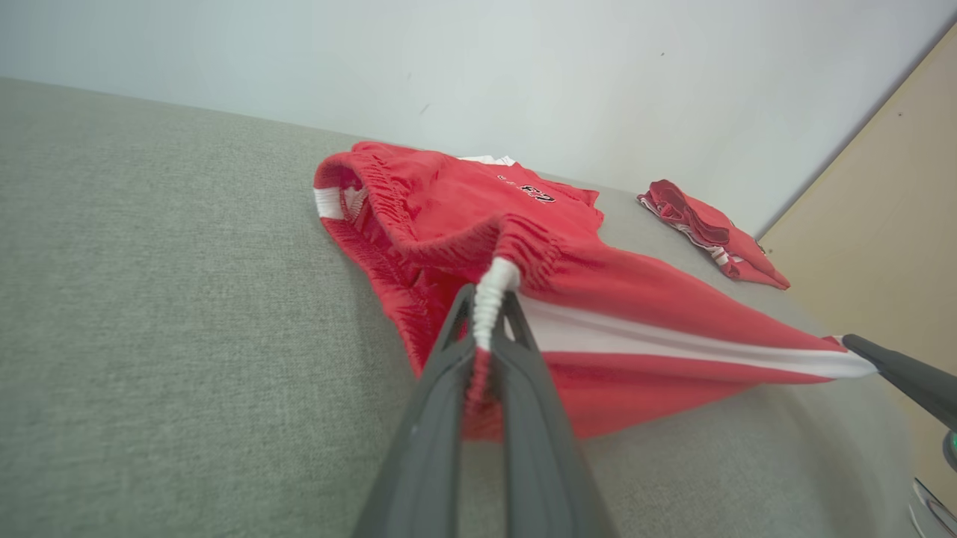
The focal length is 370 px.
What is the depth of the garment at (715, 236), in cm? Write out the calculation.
True span ≈ 21.0 cm
Edge pixels: (652, 183), (773, 285)
Span in the image = sqrt((773 - 652)^2 + (285 - 183)^2) = 158 px
Depth = focal length * true span / span in the image = 370 * 21.0 / 158 = 49.2 cm
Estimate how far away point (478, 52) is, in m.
0.514
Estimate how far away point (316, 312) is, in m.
0.172
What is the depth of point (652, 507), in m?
0.172
